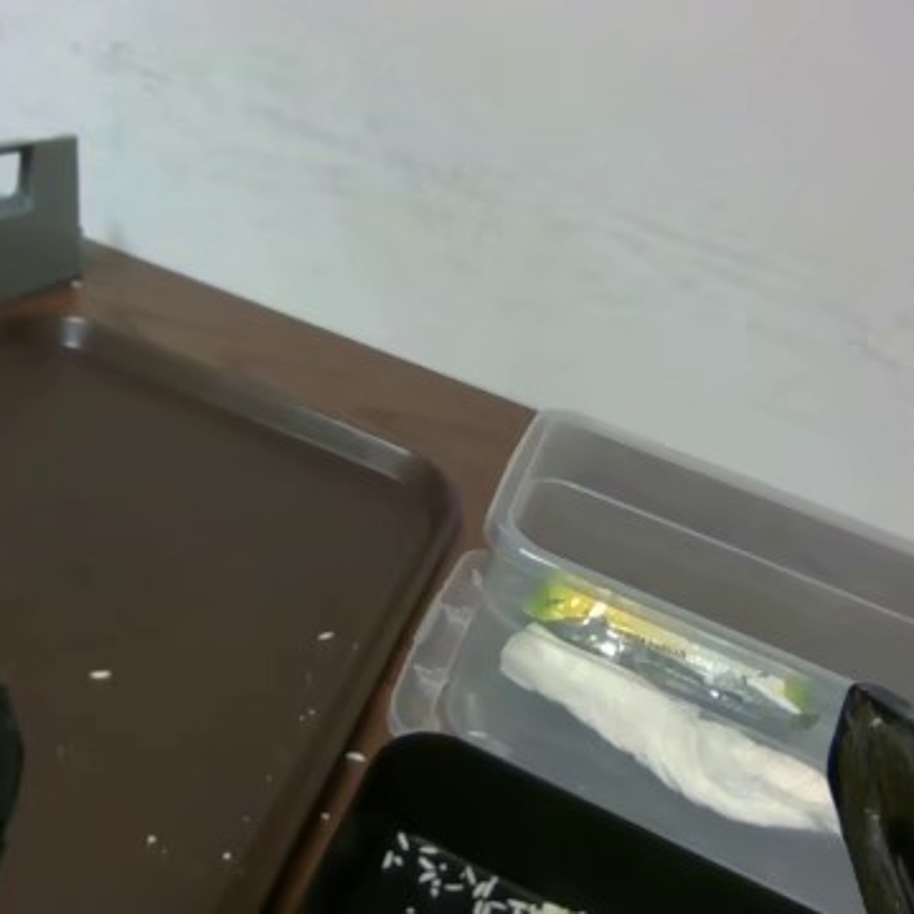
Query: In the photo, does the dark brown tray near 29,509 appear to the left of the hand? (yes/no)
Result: yes
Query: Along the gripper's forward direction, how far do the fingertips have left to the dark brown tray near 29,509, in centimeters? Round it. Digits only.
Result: 25
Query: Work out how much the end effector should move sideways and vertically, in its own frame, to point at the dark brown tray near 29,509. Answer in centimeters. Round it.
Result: left: 17 / down: 10
